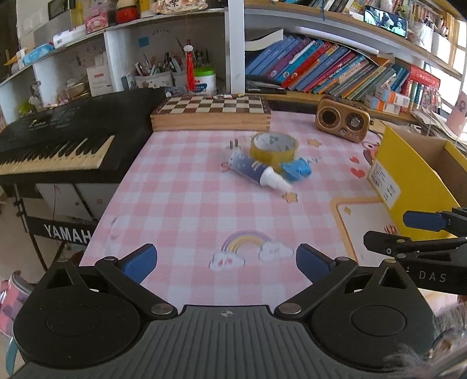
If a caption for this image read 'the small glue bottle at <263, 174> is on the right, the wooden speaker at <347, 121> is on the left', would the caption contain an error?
Yes.
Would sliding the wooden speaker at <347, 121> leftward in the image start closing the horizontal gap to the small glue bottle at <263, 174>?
Yes.
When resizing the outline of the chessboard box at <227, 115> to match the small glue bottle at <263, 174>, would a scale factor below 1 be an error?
No.
